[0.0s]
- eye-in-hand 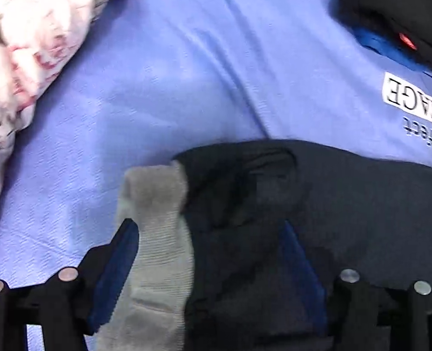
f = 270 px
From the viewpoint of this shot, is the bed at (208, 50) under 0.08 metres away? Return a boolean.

False

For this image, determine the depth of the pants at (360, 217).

Close to 0.176 metres.

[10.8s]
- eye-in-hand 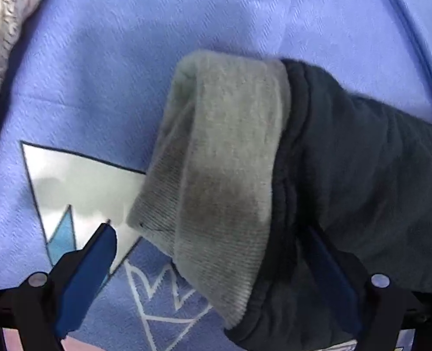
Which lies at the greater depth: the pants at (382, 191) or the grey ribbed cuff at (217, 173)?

The farther one is the pants.

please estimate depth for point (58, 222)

Roughly 0.120 metres.

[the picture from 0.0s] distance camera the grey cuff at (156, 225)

Roughly 0.145 metres from the viewpoint.

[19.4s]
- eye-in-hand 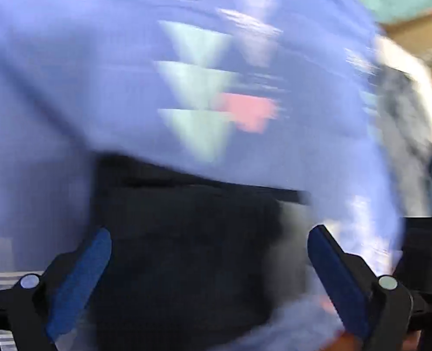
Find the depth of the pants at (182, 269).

Roughly 0.244 metres.

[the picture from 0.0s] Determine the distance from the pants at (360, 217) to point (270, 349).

My estimate is 0.111 metres.

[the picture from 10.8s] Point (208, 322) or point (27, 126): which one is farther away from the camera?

Point (208, 322), it's more distant.

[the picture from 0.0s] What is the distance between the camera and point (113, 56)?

Looks like 0.175 metres.

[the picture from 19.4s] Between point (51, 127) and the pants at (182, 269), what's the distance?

My estimate is 0.172 metres.

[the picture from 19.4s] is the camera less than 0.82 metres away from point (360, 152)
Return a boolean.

True

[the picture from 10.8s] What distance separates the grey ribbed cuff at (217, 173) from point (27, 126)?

roughly 0.100 metres

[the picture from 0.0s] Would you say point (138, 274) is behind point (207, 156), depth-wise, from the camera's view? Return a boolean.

False

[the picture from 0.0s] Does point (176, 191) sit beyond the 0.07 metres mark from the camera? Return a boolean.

True

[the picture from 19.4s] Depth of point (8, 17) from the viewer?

I'd estimate 0.156 metres.

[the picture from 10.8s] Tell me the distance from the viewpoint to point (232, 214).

Looks like 0.100 metres.

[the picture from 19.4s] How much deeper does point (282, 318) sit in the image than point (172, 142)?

Around 0.074 metres, I think.

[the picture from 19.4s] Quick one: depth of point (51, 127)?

It's about 0.191 metres away.

